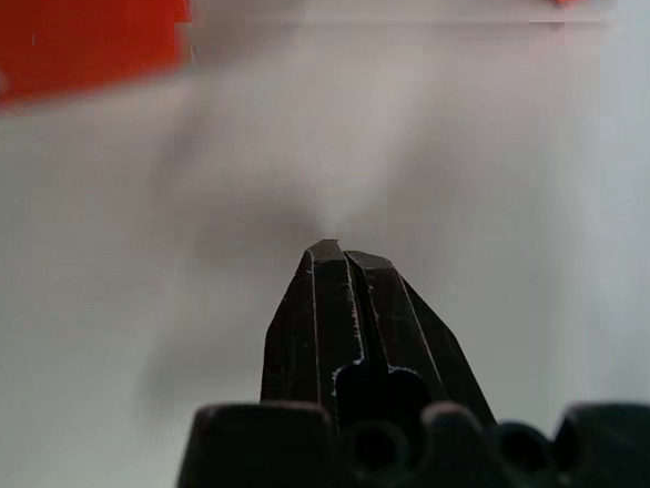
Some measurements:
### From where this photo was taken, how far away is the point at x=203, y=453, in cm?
5.1

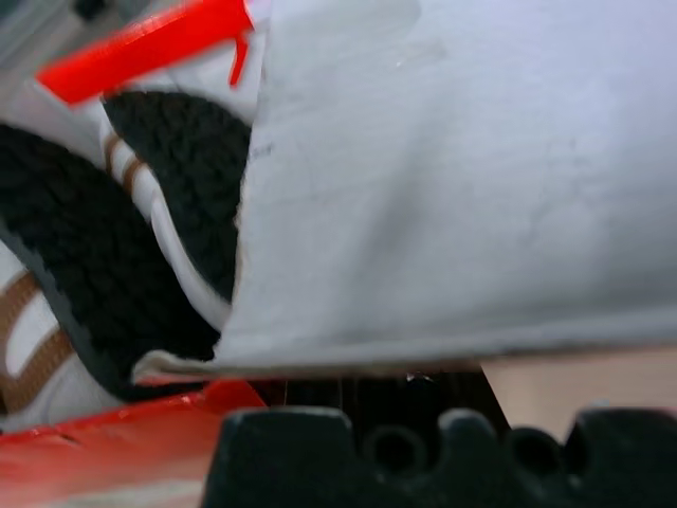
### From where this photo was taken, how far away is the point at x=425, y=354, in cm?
10.9

